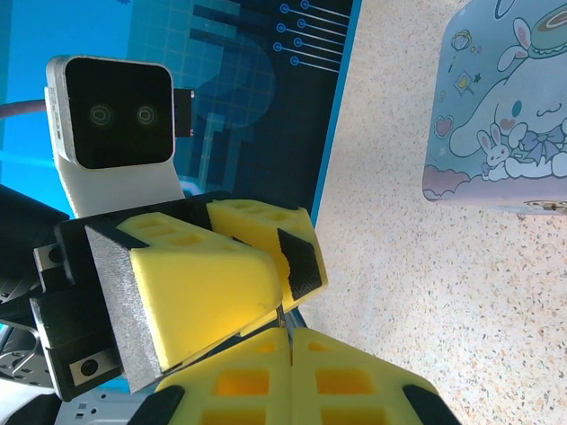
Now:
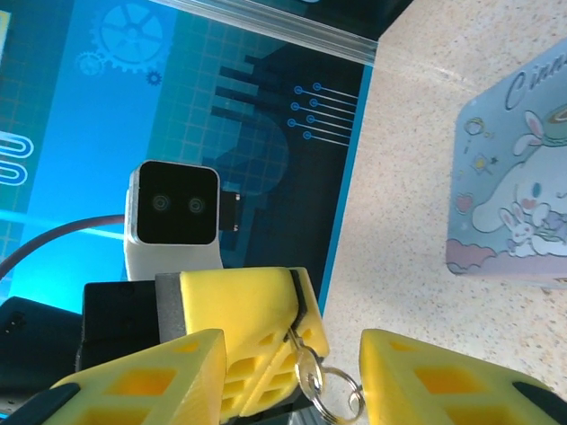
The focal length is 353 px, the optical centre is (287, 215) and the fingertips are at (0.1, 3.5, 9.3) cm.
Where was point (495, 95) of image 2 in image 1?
[486, 2]
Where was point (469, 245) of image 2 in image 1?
[445, 171]
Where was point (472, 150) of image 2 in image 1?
[456, 68]
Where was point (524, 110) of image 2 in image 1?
[514, 18]
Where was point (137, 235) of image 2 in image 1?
[76, 159]
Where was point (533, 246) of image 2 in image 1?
[506, 169]
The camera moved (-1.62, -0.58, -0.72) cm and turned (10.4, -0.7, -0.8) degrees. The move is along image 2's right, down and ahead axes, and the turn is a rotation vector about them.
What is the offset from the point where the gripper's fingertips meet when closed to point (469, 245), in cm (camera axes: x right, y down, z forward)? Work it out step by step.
Match in image 1: (445, 171)
Lens distortion: small
With the camera's turn undone = (445, 171) rotated by (-10.4, 0.7, 0.8) degrees = (449, 237)
Disparity in x = 449 - 469 = -20 px
Pixels from centre = 449 - 287 = 162 px
Depth = (focal length * move right - pixels from centre * move ahead) / disparity = (353 * (-1.62) - 162 * (-0.72)) / (-20) = (-571.86 - (-116.64)) / (-20) = -455.22 / (-20) = 22.8 cm
Right of the camera: about 11.9 cm
Down from the camera: about 2.0 cm
From the fingertips = (right, down, depth) - fingertips = (11.9, 2.0, 22.8) - (0.1, 3.5, 9.3) = (11.8, -1.5, 13.5) cm
Would the fingertips close on that exact spot? no
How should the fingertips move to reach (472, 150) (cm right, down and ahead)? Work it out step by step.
Match in image 1: (456, 68)
Lens distortion: small
With the camera's turn undone = (456, 68) rotated by (-10.4, 0.7, 0.8) degrees = (453, 140)
Disparity in x = 453 - 472 = -19 px
Pixels from centre = 453 - 287 = 166 px
Depth = (focal length * move right - pixels from centre * move ahead) / disparity = (353 * (-1.62) - 166 * (-0.72)) / (-19) = (-571.86 - (-119.52)) / (-19) = -452.34 / (-19) = 23.8 cm
Right of the camera = (x - centre x) * depth / focal length = (472 - 287) * 23.8 / 353 = 12.5 cm
Down from the camera = (y - centre y) * depth / focal length = (150 - 215) * 23.8 / 353 = -4.4 cm
From the fingertips = (right, down, depth) - fingertips = (12.5, -4.4, 23.8) - (0.1, 3.5, 9.3) = (12.4, -7.9, 14.5) cm
Would the fingertips close on that exact spot? no
